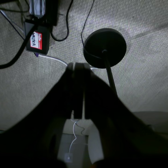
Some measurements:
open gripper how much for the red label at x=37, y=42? 4.9 cm
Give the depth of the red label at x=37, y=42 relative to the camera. 53.3 cm
